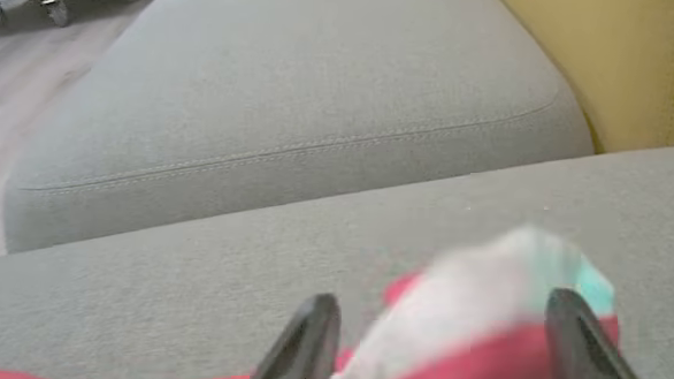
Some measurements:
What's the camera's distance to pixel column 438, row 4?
About 0.724 m.

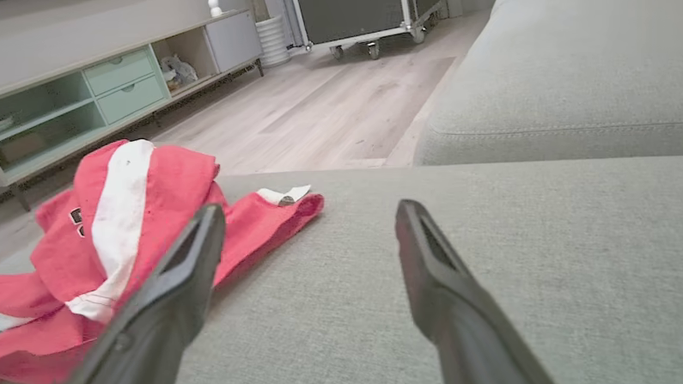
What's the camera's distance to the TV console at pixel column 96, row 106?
About 1.953 m.

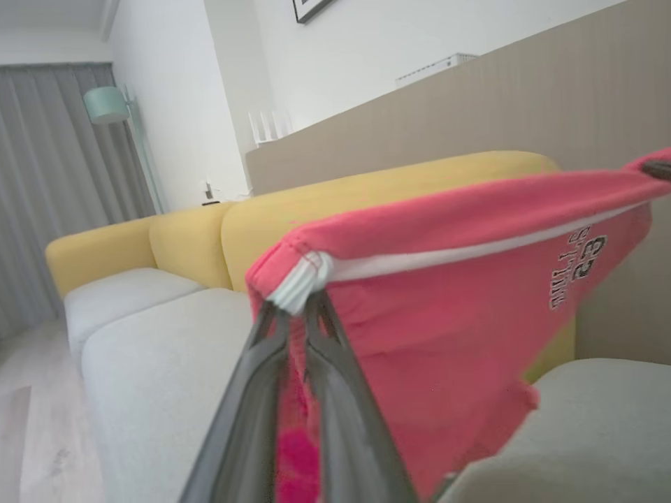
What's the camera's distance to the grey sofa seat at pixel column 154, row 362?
About 0.733 m.

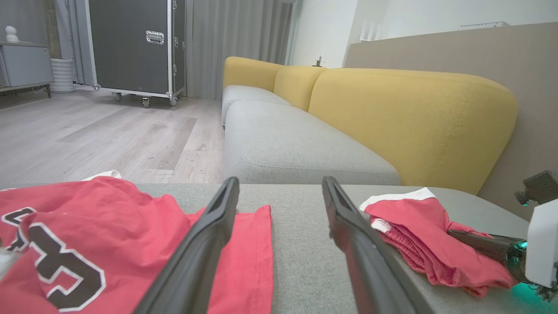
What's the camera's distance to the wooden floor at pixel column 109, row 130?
About 1.478 m.

